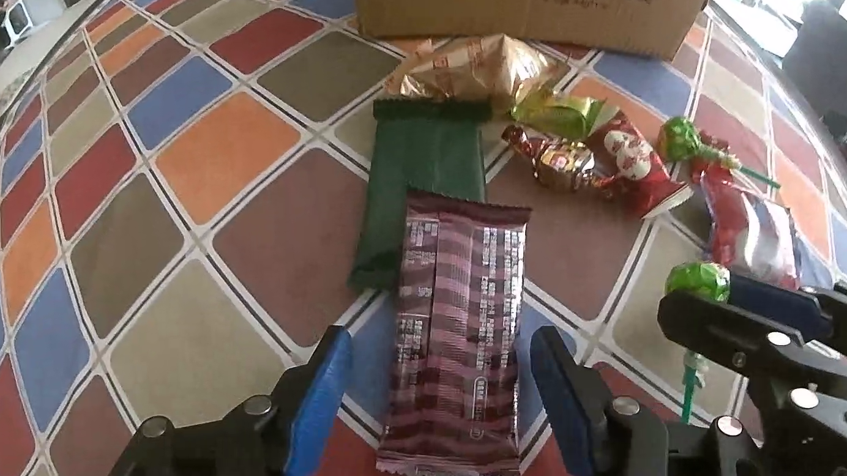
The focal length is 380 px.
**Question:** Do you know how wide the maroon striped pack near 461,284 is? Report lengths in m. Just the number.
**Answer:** 0.038

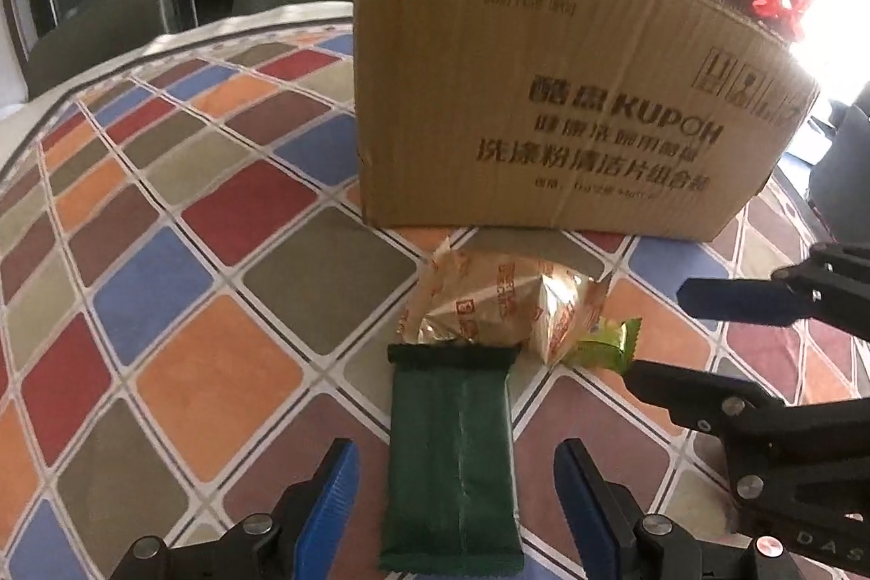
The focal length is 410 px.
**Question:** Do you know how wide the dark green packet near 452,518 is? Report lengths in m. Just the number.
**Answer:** 0.046

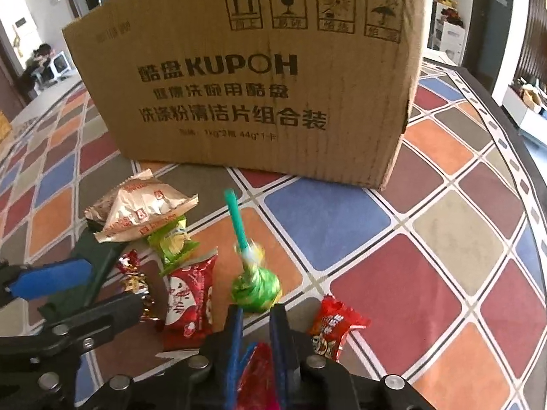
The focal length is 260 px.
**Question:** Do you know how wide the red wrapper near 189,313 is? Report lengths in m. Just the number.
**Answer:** 0.023

